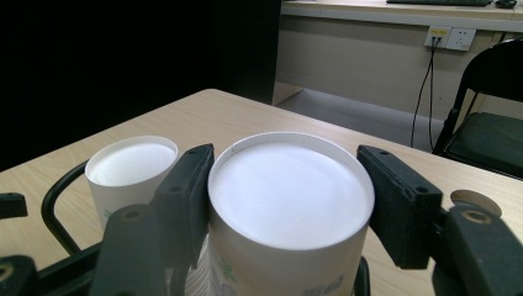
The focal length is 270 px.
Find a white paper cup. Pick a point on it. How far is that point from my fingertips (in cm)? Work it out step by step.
Where the fingertips would meet: at (282, 163), depth ≈ 11.2 cm
White paper cup: at (291, 190), depth ≈ 8.4 cm
Ahead = object depth − fingertip depth = 8.4 − 11.2 = -2.8 cm
Right of the fingertips ≈ 0.1 cm
Down from the fingertips ≈ 0.7 cm
Straight-line distance = √(ahead² + right² + down²) = √((-2.8)² + 0.1² + 0.7²) = 2.9 cm
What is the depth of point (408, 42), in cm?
122.3
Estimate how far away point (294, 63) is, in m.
1.612
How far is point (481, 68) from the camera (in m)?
0.685
